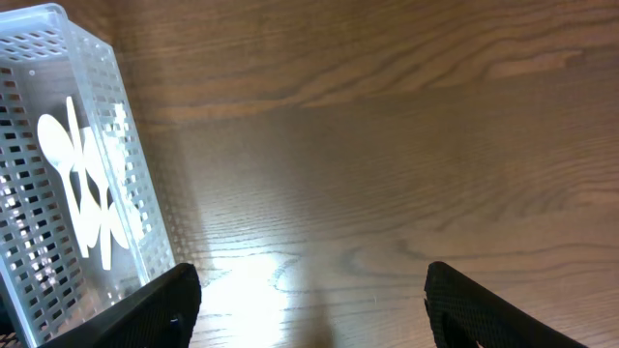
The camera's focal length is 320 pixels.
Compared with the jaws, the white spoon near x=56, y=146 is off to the left.
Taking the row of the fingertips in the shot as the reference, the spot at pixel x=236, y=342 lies below it.
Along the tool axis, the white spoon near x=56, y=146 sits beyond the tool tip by 0.245m.
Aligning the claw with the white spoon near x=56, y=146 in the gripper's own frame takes 0.273m left and 0.043m down.
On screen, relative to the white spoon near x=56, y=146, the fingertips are lower.
